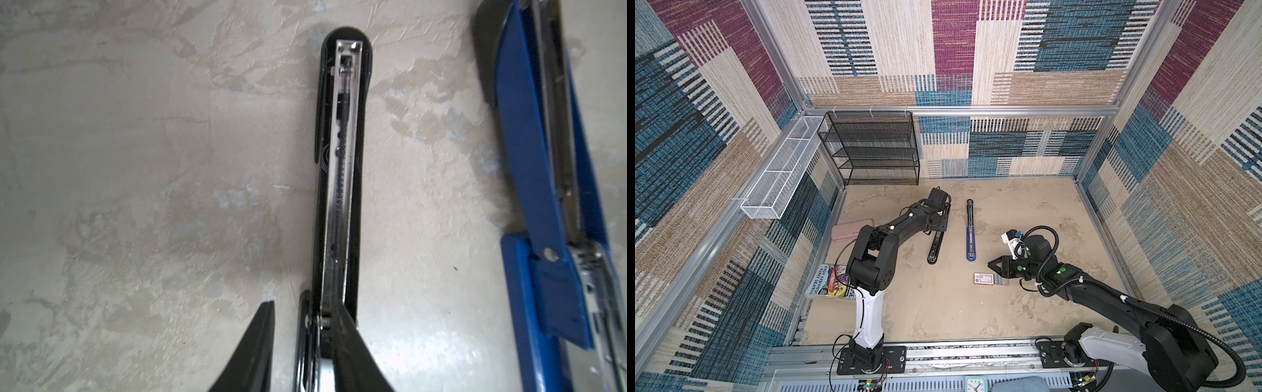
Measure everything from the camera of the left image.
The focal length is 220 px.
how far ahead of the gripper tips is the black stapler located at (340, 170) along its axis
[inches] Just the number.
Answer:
1.9
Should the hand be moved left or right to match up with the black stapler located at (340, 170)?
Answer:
right
